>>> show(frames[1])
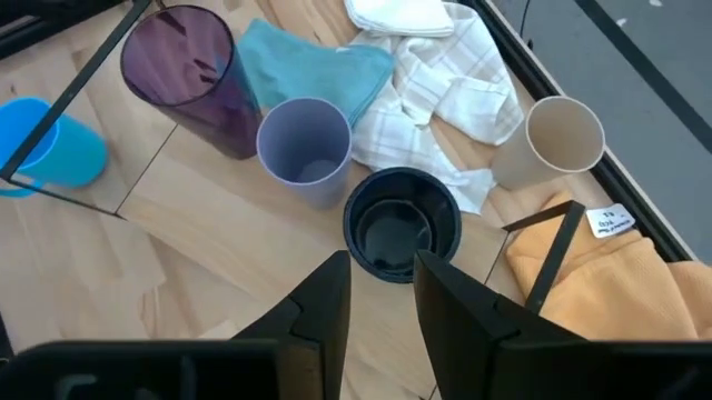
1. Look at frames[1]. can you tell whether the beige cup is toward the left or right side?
Right.
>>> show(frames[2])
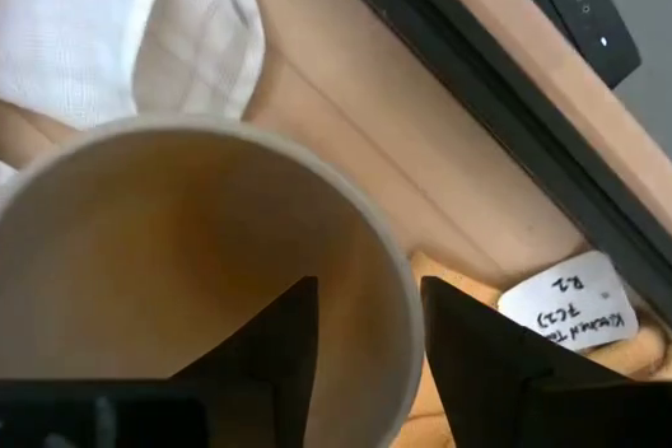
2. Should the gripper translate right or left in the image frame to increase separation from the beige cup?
Right.
